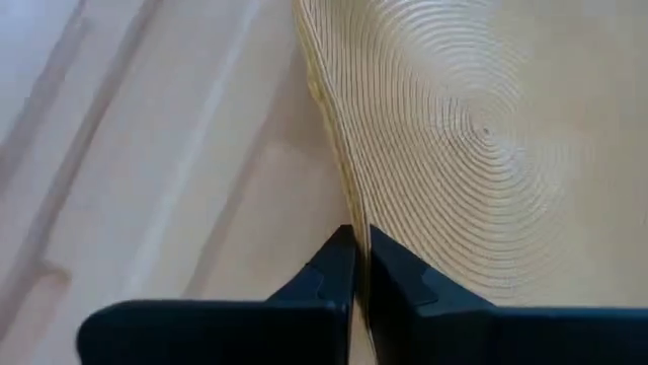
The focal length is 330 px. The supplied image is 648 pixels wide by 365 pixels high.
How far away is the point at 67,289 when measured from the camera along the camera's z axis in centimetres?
22.3

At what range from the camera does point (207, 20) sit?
0.244m

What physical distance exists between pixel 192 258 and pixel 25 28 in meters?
0.212

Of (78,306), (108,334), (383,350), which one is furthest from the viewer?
(78,306)

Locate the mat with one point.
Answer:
(476, 132)

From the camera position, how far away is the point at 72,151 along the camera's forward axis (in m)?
0.232

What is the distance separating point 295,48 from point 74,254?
0.702 ft

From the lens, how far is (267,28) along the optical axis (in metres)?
0.244

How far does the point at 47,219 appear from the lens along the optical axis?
228mm

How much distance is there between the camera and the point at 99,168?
231mm

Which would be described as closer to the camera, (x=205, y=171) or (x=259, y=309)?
(x=259, y=309)

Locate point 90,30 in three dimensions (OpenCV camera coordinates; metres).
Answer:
(-0.176, -0.115, 0.242)

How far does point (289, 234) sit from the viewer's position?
227mm

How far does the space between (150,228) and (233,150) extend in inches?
3.11

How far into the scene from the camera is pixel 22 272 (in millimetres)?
224

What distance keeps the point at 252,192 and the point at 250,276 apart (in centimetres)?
5.8

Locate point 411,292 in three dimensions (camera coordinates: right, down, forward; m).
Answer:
(0.017, 0.021, 0.064)

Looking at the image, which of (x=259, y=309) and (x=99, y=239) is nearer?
(x=259, y=309)
